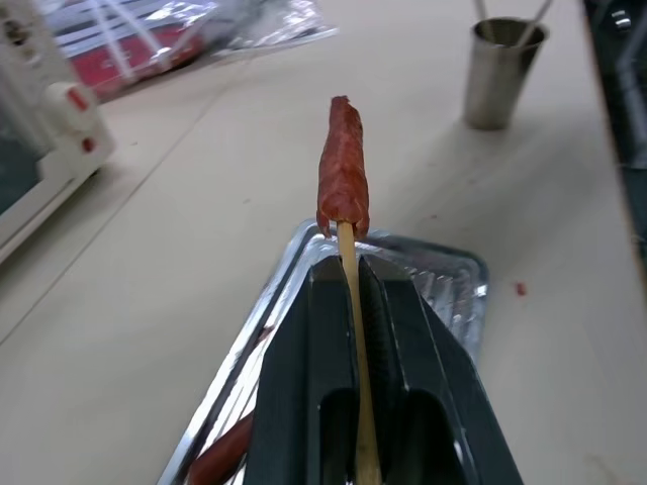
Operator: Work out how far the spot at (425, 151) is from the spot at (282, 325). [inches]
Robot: Roughly 13.1 inches in a straight line.
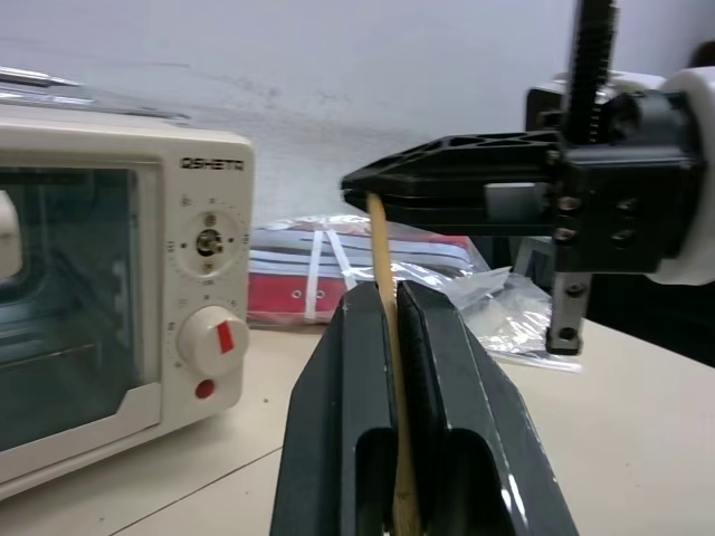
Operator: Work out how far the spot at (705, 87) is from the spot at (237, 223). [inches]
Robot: Roughly 7.6 inches in a straight line.
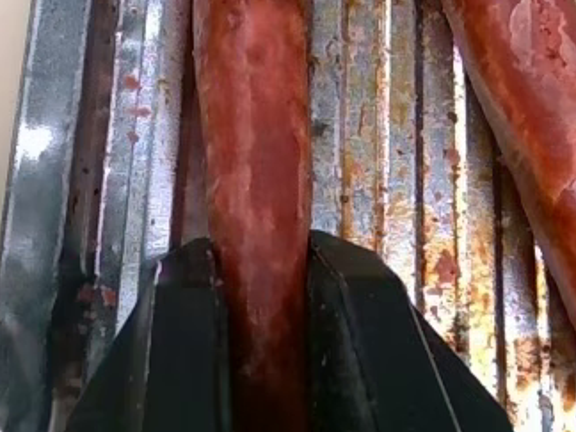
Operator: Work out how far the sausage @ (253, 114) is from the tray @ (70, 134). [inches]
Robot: Roughly 1.0 inches in a straight line.
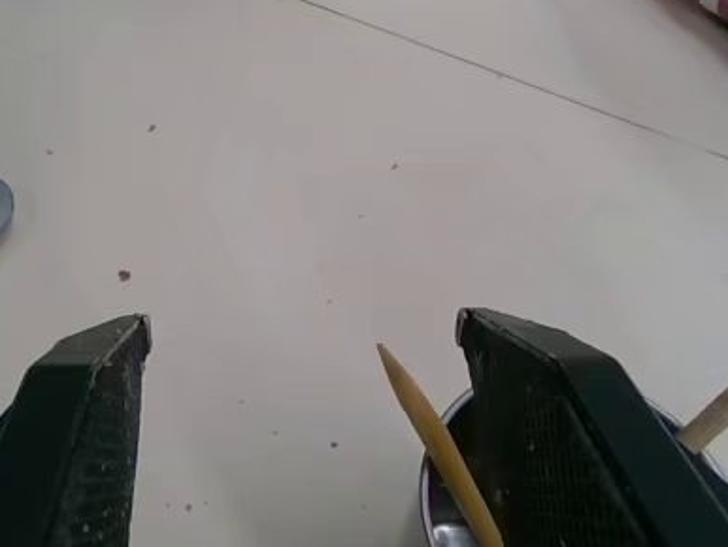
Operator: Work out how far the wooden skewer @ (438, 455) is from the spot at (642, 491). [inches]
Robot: Roughly 3.7 inches in a straight line.
